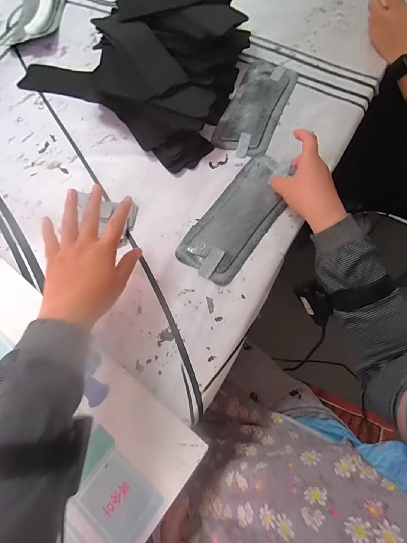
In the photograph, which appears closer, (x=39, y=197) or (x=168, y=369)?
(x=168, y=369)

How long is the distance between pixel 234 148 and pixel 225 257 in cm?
21.3

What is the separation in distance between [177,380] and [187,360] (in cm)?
2.8

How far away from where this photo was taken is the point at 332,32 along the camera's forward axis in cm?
62.1

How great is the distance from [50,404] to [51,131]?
0.49 m

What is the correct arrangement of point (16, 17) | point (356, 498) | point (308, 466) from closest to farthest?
point (356, 498)
point (308, 466)
point (16, 17)

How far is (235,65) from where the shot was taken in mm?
572

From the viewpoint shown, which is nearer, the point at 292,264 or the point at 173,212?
the point at 173,212

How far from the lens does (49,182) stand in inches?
18.98

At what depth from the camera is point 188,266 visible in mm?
426

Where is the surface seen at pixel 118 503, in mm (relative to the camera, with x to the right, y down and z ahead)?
(-99, 269, 328)

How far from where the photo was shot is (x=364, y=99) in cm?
54.6

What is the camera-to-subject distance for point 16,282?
16.61 inches

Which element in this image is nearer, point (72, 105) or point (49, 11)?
point (72, 105)

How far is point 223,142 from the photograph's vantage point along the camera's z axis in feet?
1.66

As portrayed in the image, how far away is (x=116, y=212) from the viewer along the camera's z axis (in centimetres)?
34.8

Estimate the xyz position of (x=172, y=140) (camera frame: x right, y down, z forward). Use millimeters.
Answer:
(-52, -221, 477)

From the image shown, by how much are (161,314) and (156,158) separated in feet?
0.91

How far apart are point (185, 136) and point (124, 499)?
20.56 inches

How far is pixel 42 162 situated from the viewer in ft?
1.64

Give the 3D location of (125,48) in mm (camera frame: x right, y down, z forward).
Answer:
(-123, -350, 445)

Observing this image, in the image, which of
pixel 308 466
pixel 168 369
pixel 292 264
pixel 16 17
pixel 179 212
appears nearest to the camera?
pixel 308 466

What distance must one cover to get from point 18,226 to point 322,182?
1.534 ft
